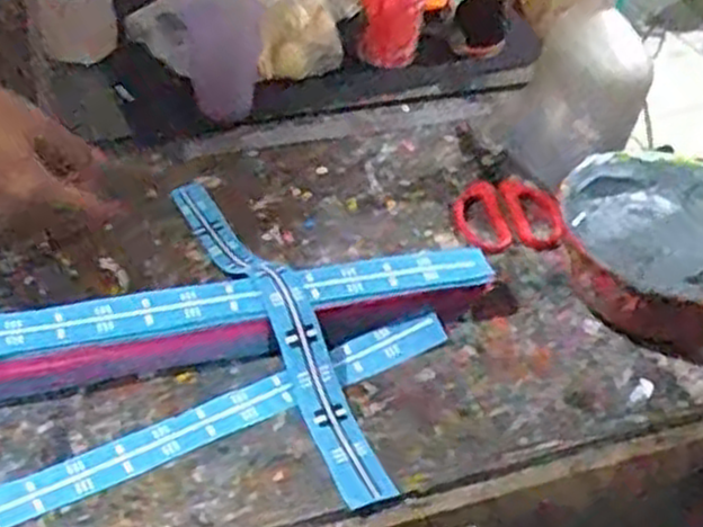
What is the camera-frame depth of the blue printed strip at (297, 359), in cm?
68.3
